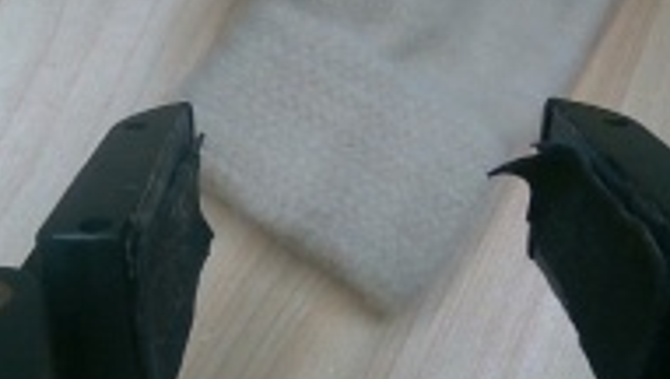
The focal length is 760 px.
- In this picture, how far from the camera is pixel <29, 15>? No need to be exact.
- About 198 mm
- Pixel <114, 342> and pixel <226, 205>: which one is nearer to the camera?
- Pixel <114, 342>
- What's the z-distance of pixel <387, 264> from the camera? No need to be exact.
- About 176 mm
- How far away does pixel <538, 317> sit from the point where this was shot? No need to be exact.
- About 190 mm
